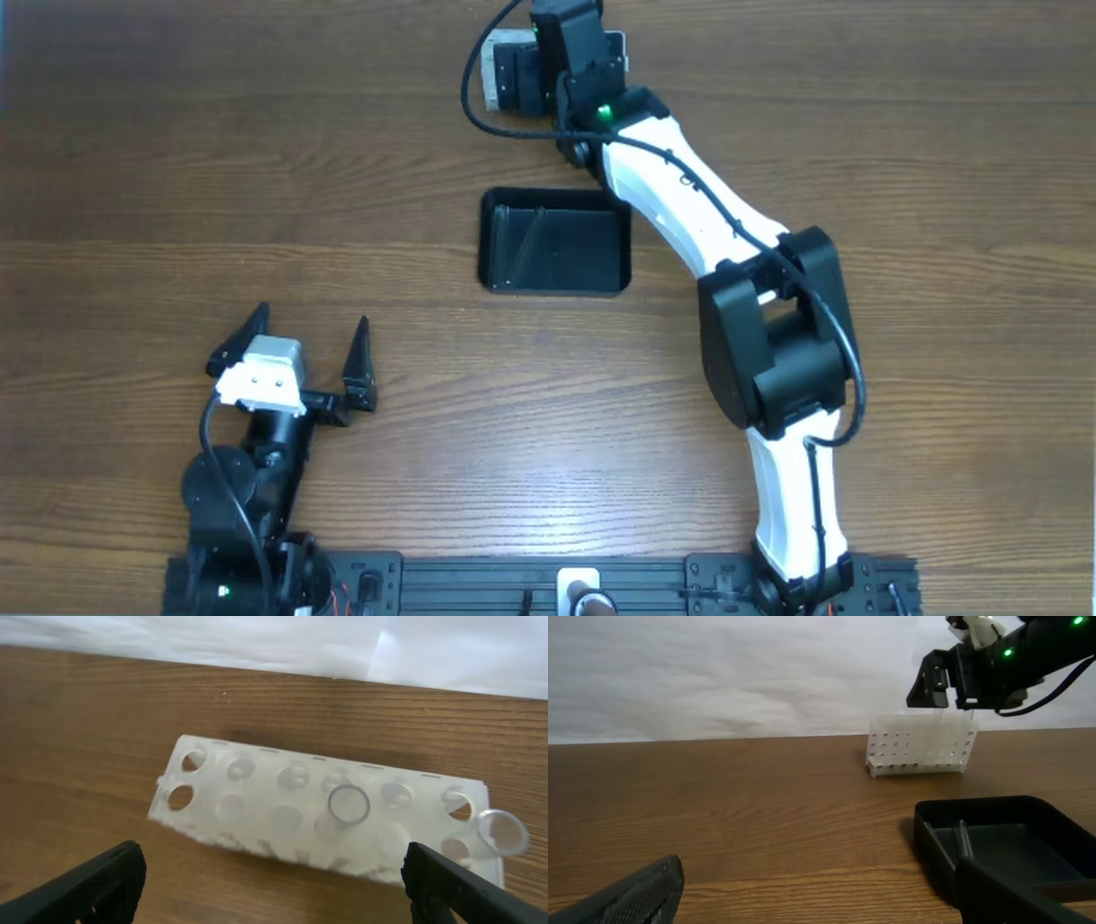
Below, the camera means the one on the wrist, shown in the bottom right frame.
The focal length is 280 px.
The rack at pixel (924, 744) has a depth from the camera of 47.7 cm.
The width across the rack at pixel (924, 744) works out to 10.6 cm.
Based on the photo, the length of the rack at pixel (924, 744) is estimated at 18.8 cm.
